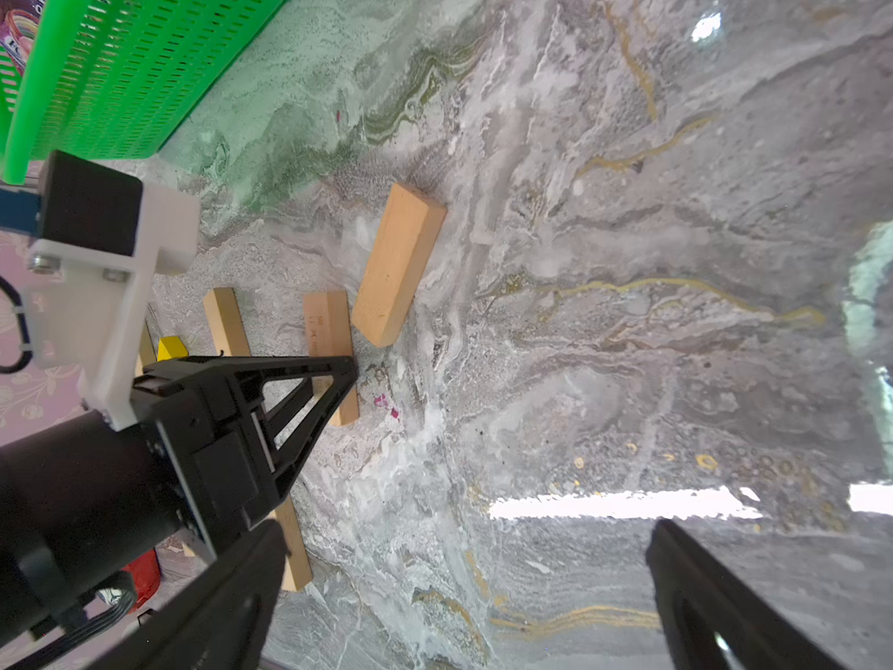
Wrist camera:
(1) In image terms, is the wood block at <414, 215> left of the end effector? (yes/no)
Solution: yes
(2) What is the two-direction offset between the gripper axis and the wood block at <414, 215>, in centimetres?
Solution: left by 2.3 cm, up by 5.4 cm
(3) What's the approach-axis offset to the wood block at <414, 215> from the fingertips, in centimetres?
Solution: roughly 11.2 cm
